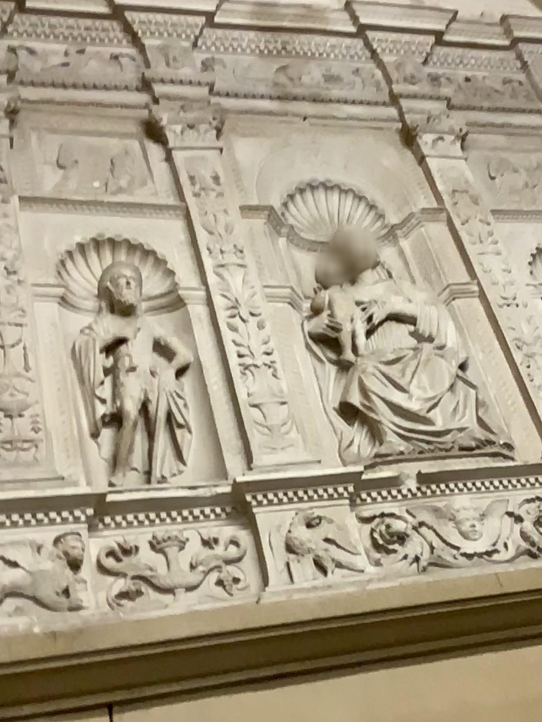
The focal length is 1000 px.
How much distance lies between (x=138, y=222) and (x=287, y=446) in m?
0.79

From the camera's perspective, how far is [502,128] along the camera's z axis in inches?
131

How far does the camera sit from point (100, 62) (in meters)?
3.05

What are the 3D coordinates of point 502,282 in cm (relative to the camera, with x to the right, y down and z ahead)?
(66, -22, 282)

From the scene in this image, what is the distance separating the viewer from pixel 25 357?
2.26 metres

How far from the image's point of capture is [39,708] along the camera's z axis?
5.64 feet

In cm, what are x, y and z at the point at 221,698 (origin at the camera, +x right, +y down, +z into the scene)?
(-9, 62, 182)

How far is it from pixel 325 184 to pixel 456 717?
1.65 metres

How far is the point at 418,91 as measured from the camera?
330 cm

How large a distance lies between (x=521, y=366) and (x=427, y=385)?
0.97ft

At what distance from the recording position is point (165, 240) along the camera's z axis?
2650 millimetres

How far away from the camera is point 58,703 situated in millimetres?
1730

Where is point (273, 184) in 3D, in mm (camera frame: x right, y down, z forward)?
(9, -509, 2924)

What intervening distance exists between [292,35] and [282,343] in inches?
51.2

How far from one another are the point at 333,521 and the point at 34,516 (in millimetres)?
631

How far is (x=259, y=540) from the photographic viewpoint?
6.84ft

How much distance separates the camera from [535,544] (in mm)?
2214

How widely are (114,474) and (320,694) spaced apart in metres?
0.66
